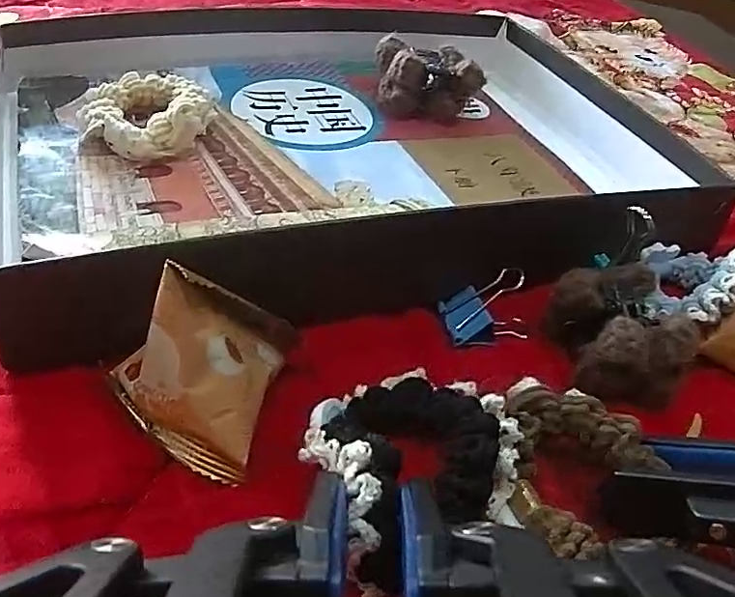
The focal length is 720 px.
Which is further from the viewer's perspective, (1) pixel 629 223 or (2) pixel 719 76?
(2) pixel 719 76

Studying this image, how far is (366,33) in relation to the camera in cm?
41.4

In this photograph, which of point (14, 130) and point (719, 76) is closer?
point (14, 130)

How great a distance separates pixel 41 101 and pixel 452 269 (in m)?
0.223

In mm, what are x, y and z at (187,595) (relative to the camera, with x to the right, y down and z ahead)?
(-21, 35, 78)

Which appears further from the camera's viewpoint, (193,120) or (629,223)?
(193,120)

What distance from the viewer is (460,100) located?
36.8cm

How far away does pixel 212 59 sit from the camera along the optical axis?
1.246 ft

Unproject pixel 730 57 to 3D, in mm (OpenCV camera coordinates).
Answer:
(420, -282, 726)

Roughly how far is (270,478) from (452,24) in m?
0.341

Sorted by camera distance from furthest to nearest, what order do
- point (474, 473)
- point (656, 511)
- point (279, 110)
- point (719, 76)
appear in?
1. point (719, 76)
2. point (279, 110)
3. point (656, 511)
4. point (474, 473)

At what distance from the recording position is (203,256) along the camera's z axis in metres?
0.207

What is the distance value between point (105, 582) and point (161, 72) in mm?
337

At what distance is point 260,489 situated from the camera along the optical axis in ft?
0.625

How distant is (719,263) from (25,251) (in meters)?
0.268

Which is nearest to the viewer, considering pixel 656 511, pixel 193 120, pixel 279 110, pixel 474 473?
pixel 474 473

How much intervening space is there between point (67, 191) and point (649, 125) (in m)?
0.288

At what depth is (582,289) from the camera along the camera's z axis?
0.245 m

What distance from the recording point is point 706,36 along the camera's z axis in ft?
2.583

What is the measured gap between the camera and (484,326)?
0.822ft

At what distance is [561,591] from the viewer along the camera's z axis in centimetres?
8.1

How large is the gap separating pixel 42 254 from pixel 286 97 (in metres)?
0.174

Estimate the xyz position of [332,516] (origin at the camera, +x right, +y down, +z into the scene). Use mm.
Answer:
(-6, 35, 113)
